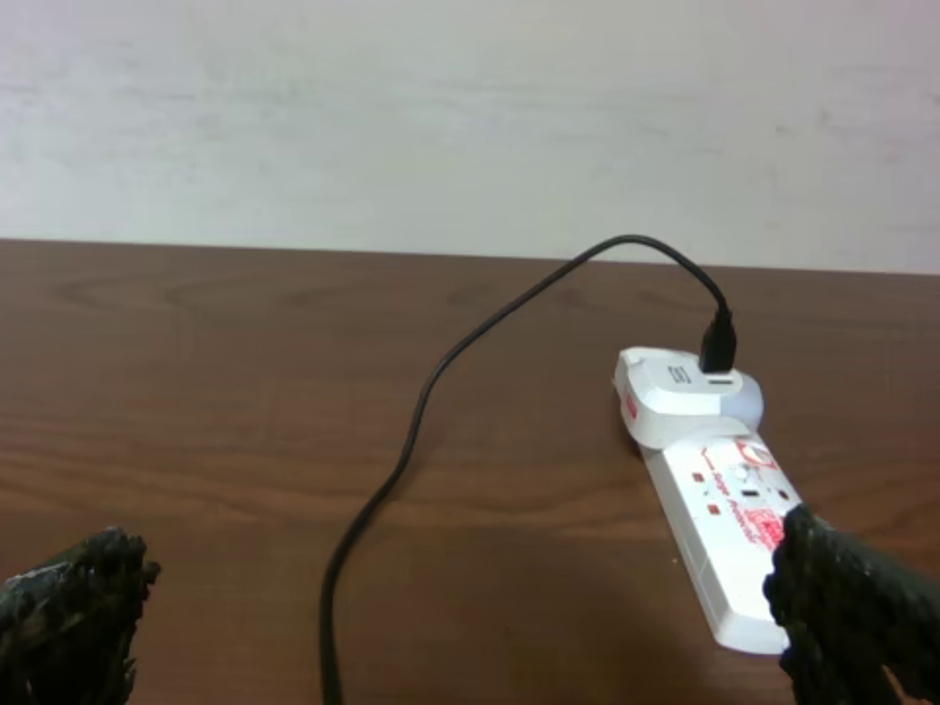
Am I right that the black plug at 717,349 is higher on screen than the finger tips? yes
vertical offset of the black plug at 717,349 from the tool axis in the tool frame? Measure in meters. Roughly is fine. down 0.07m
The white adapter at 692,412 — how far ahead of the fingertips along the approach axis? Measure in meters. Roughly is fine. 0.21m
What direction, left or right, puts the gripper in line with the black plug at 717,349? right
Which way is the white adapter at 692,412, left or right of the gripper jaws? right
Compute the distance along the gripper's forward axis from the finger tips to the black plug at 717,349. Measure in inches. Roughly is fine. 9in
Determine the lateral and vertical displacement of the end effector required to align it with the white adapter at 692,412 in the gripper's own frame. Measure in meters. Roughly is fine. right 0.13m; down 0.09m
